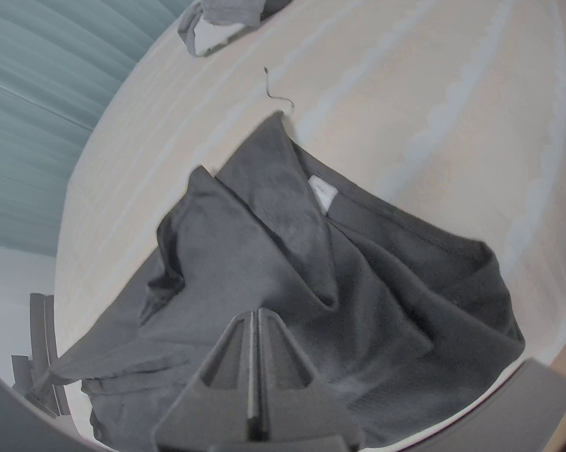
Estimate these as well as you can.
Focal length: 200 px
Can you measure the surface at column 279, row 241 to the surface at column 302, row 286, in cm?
3.0 cm
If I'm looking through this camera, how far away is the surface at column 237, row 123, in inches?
6.9 in
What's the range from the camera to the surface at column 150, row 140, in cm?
26.3 cm
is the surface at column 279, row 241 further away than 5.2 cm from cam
yes
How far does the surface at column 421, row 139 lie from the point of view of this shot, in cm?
10.6 cm
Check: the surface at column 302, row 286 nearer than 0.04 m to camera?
no
